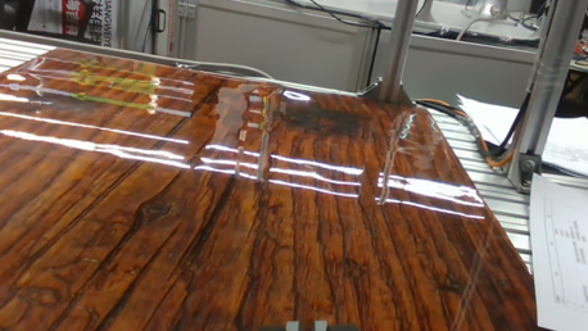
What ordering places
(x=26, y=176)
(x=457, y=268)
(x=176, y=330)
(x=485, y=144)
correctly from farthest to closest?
(x=485, y=144), (x=26, y=176), (x=457, y=268), (x=176, y=330)

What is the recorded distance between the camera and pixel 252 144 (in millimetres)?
672

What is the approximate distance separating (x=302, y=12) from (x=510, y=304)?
204.1 centimetres

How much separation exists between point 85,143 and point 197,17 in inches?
76.26

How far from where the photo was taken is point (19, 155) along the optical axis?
55.1cm

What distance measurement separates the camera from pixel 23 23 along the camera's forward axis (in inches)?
114.92

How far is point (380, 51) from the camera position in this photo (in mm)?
2343

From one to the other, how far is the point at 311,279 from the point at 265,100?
462mm

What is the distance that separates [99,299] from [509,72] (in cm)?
215.0

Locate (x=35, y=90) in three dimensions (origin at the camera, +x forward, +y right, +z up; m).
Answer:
(0.736, -0.319, 0.093)

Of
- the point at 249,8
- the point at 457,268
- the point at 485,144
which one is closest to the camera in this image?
the point at 457,268

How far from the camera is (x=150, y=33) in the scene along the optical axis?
3809 millimetres

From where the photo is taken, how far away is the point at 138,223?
466 millimetres

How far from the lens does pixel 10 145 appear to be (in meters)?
0.57

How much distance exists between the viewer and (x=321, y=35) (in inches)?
92.81

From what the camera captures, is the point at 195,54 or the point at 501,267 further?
the point at 195,54

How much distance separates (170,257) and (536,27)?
2718mm

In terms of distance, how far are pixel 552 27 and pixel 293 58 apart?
182.0 centimetres

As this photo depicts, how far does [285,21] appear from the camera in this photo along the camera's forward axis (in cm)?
236.3

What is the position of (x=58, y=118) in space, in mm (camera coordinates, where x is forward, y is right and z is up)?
(654, -259, 52)

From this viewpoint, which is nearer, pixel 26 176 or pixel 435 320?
pixel 435 320

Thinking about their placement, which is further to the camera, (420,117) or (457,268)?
(420,117)

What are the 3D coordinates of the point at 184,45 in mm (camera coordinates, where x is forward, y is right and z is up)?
(2501, -466, 511)
